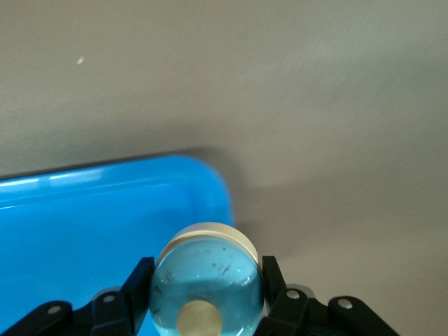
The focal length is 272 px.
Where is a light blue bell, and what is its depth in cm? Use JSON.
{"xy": [207, 283], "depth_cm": 12.2}
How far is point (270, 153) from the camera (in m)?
0.211
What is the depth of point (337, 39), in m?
0.195
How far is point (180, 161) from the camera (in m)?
0.176
